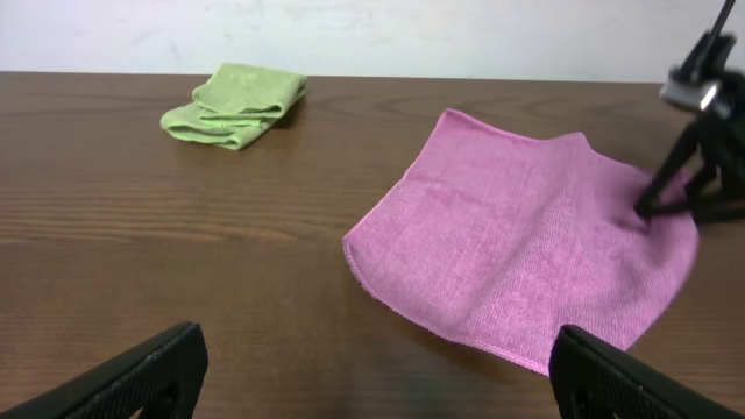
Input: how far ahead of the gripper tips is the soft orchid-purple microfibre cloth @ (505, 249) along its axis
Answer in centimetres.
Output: ~20.8cm.
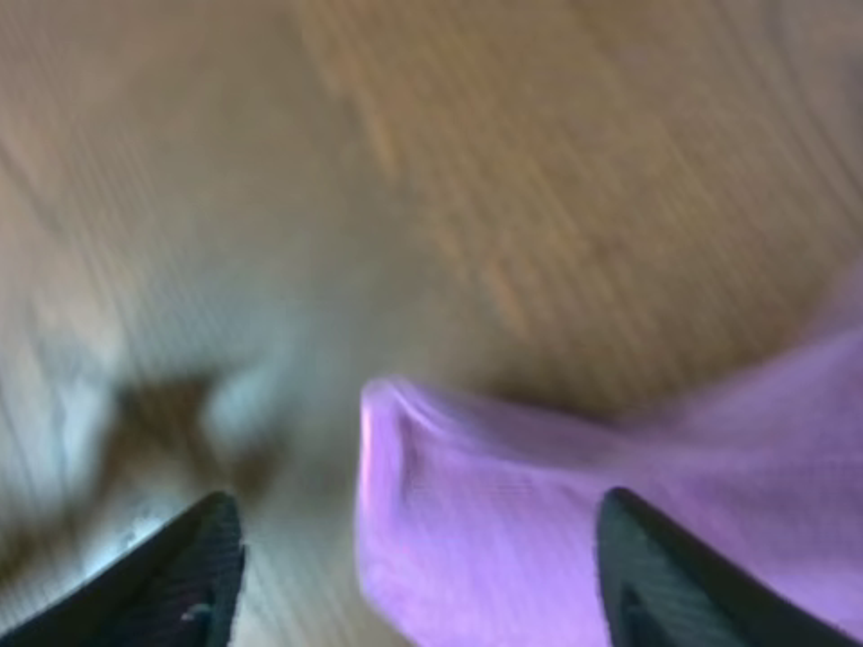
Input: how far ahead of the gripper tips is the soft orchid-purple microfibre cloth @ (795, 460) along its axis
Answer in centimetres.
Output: ~16.6cm.
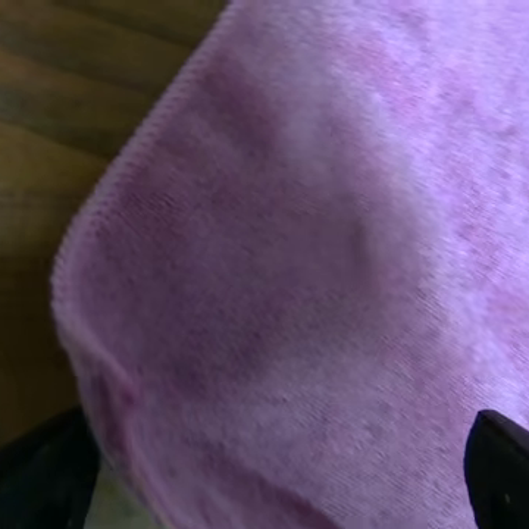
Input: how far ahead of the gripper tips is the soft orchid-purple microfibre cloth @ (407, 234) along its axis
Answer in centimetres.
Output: ~6.9cm.
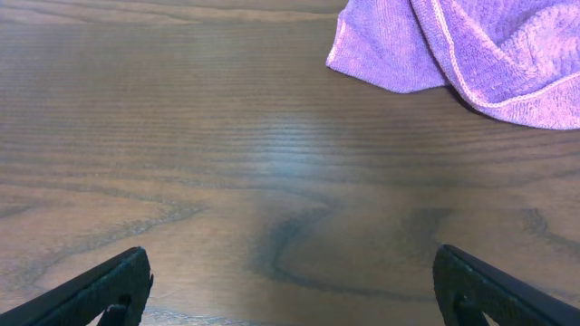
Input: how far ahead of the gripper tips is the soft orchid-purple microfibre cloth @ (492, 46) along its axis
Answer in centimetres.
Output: ~14.1cm.
